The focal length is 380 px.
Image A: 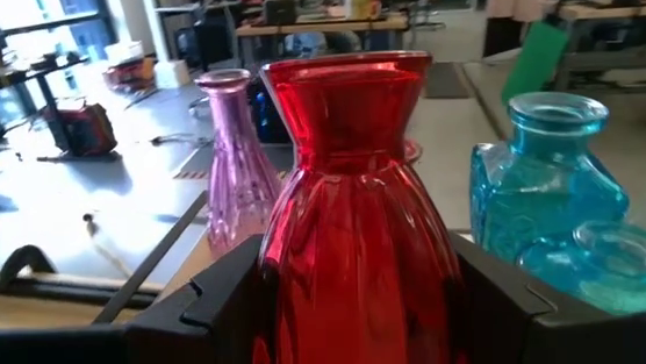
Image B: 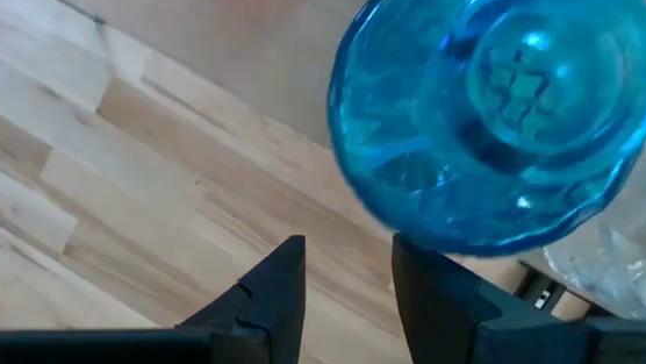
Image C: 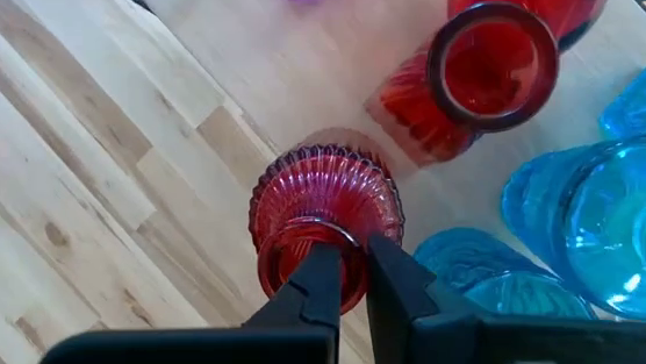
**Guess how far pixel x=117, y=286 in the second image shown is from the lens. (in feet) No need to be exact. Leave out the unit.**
1

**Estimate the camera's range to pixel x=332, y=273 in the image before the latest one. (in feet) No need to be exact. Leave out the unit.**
1

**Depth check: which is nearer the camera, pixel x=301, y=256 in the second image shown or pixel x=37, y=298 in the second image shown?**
pixel x=301, y=256 in the second image shown

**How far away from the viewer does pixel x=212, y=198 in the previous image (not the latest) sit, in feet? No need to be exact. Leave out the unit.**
1

